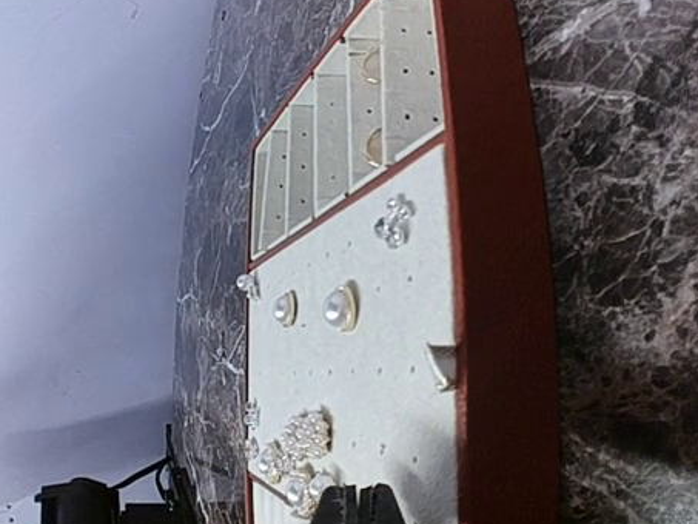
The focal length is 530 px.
<question>how far away is the point at 37,2 from the camera in this shot</question>
<answer>The distance between the lens and the point at 37,2 is 583 mm.</answer>
<question>Who's closer to the camera, the point at 365,40 or the point at 516,182?</question>
<answer>In this photo, of the point at 365,40 and the point at 516,182, the one closer to the camera is the point at 516,182.</answer>
<question>The point at 516,182 to the point at 74,173, how far?</question>
<answer>The vector from the point at 516,182 to the point at 74,173 has a length of 666 mm.</answer>
<question>Which is closer to the camera if you compare the point at 74,173 and the point at 204,184?</question>
<answer>Between the point at 74,173 and the point at 204,184, the lens is nearest to the point at 204,184.</answer>
